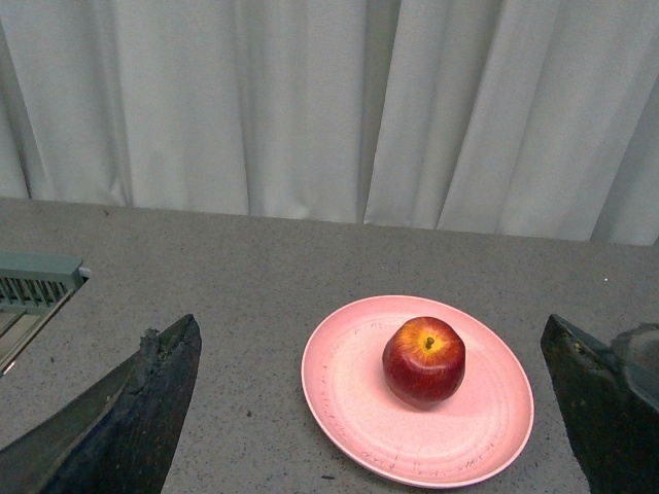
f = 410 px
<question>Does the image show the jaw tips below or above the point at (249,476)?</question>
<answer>Above</answer>
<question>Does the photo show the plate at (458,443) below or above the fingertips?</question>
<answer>Below</answer>
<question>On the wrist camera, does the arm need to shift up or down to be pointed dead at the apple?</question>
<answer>down</answer>
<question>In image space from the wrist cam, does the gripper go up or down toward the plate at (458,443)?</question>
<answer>down</answer>
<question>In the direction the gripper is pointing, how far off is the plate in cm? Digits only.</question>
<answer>15.9</answer>
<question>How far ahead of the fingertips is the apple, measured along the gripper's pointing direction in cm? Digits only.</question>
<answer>19.7</answer>
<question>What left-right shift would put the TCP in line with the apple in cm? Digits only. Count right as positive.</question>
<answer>+7.7</answer>
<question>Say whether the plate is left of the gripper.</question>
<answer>Nope</answer>
